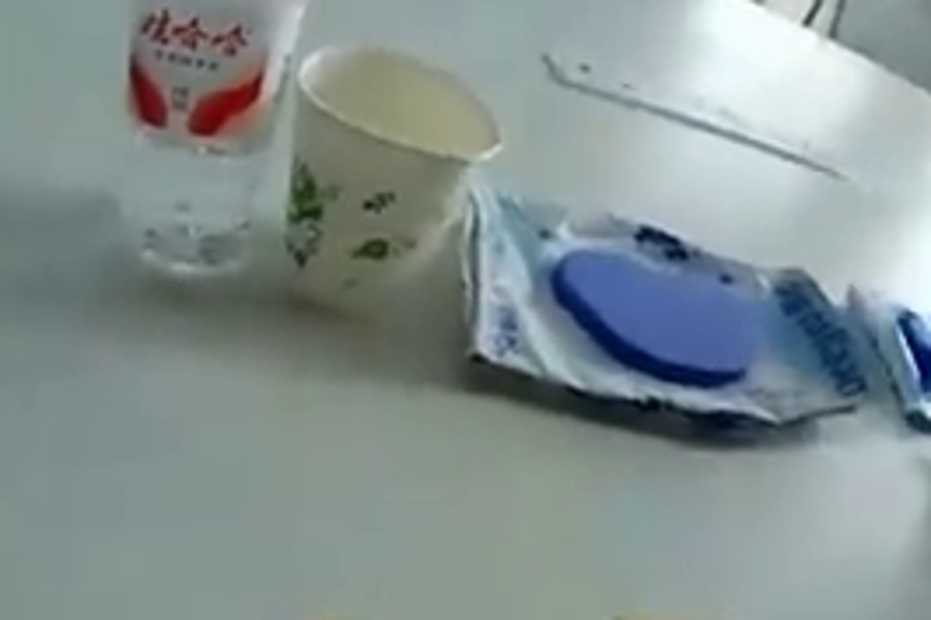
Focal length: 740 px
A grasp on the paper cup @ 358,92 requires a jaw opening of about 57 mm.
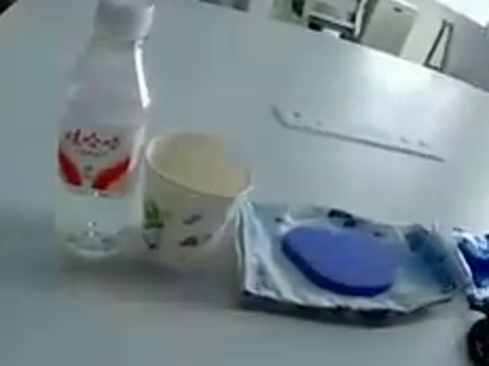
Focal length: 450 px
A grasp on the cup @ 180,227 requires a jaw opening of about 61 mm.
